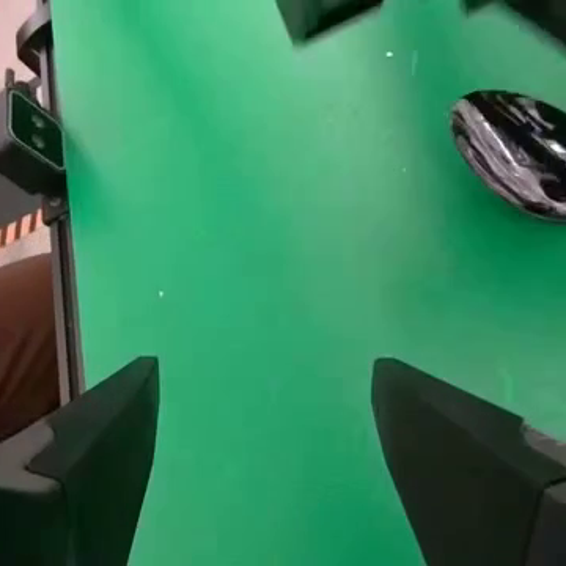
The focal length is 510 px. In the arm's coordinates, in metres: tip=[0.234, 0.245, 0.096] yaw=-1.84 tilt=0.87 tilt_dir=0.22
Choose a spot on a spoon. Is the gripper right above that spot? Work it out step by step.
Spoon: pixel (532, 158)
Going straight down, the gripper lands at: (378, 423)
Gap right in the image ~ 0.066 m
Gap up in the image ~ 0.087 m
Image right, in the arm's axes = (cos(yaw), sin(yaw)) = (cos(-1.84), sin(-1.84)) = (-0.266, -0.964)
Image up, in the arm's axes = (-sin(yaw), cos(yaw)) = (0.964, -0.266)
Move = gap right * image right + gap up * image up = 0.066 * (-0.266, -0.964) + 0.087 * (0.964, -0.266) = (0.066, -0.087) m
Target = tip + move = (0.234, 0.245) + (0.066, -0.087) = (0.300, 0.158) m
Distance to move = sqrt(0.066**2 + (-0.087)**2) = 0.109 m
Lined up (within 0.02 m)? 0.109 >= 0.02, so no
